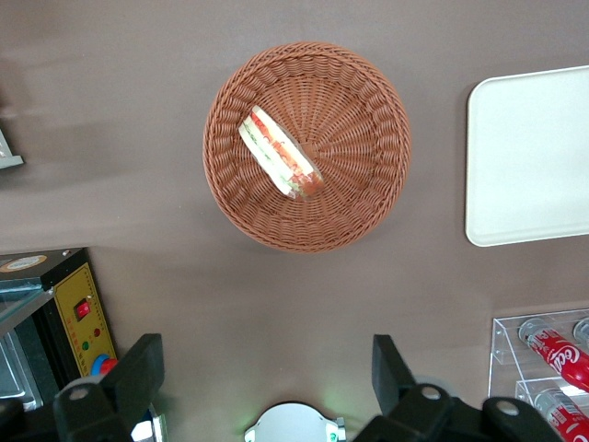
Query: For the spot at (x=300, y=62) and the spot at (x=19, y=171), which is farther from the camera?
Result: spot at (x=19, y=171)
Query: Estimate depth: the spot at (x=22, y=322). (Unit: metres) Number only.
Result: 0.479
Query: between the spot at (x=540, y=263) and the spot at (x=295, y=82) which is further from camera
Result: spot at (x=540, y=263)
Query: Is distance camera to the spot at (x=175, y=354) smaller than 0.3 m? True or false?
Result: false
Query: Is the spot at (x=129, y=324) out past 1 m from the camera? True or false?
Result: false
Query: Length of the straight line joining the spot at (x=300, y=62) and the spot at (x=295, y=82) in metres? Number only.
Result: 0.038
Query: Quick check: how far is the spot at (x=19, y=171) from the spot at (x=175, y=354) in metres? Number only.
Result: 0.401
